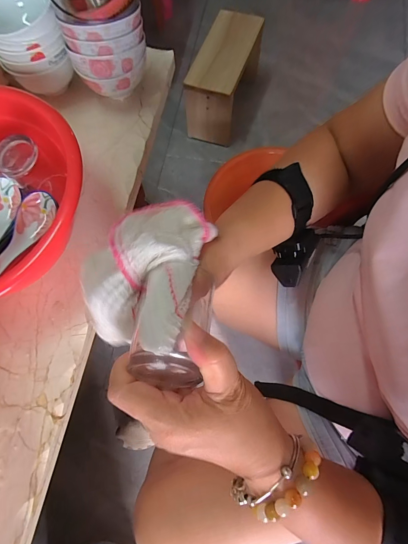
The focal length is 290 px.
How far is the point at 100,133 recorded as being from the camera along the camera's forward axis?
0.478 meters

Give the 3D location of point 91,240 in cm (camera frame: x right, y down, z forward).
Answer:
(-16.2, -4.1, 41.5)

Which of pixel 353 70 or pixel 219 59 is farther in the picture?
pixel 353 70

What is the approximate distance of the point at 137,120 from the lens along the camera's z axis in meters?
0.492

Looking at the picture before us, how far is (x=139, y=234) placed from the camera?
212 millimetres

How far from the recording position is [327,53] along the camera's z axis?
118.2cm

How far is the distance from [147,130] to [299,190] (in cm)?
30.3

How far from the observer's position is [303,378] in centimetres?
41.9

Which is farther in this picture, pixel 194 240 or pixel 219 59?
pixel 219 59

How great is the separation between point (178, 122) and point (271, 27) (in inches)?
19.92

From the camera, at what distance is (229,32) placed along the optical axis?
942mm

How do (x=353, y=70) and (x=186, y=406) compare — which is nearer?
(x=186, y=406)

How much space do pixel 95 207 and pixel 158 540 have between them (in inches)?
17.03

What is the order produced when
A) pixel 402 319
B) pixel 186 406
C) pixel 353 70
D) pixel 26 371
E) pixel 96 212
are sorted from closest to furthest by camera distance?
pixel 186 406, pixel 402 319, pixel 26 371, pixel 96 212, pixel 353 70

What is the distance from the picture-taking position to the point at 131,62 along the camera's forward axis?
43.7cm

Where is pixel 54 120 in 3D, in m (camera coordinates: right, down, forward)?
(-0.182, -0.179, 0.367)

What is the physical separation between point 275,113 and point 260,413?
1124mm

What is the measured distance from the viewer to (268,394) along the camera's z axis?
1.417ft

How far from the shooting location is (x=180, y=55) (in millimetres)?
1246

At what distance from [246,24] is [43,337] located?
1.061 metres

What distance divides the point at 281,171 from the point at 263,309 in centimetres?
19.9

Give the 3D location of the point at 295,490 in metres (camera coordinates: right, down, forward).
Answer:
(0.056, 0.135, 0.166)

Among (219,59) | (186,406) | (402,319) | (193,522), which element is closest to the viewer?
(186,406)
